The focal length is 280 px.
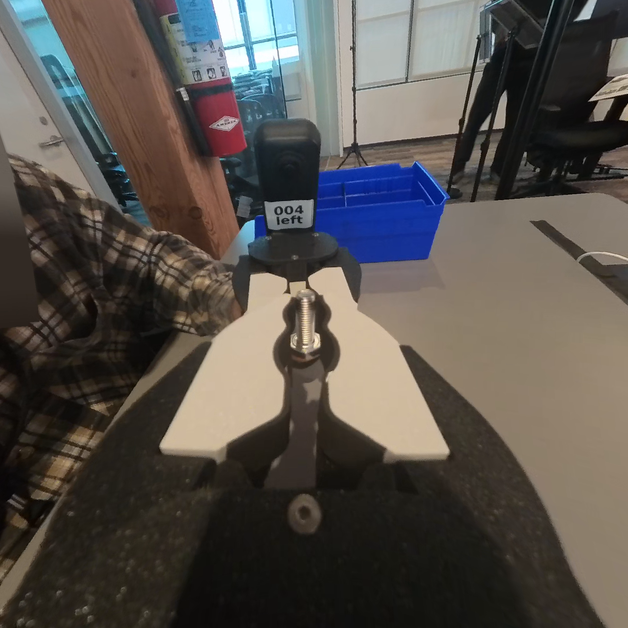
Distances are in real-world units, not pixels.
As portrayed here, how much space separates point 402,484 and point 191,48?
774mm

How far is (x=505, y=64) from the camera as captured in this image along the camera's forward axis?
1.495 m

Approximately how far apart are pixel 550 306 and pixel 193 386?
0.439 meters

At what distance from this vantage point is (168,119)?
1.965 feet

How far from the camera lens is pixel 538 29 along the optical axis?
1.344 m

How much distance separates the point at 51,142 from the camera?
1656mm

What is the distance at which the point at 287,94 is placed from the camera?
400.7cm

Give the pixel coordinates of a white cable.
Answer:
[596, 253]

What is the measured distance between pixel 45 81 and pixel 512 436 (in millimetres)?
2665

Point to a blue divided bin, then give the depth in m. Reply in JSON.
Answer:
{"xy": [379, 221], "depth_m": 0.430}

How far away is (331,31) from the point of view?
11.852ft

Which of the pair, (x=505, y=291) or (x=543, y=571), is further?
(x=505, y=291)

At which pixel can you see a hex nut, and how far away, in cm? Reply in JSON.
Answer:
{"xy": [305, 342], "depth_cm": 14.6}

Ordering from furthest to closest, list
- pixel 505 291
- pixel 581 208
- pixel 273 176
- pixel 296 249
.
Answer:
pixel 581 208
pixel 505 291
pixel 296 249
pixel 273 176

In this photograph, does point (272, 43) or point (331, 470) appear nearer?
point (331, 470)

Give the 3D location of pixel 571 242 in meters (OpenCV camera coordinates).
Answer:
(0.412, -0.115, 0.473)

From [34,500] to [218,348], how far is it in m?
0.316

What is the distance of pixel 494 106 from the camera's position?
160.3 cm

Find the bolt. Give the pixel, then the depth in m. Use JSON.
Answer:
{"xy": [305, 316], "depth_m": 0.141}

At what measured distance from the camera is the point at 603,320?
0.338 metres

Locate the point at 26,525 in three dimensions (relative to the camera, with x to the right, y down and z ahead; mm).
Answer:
(-255, 187, 241)
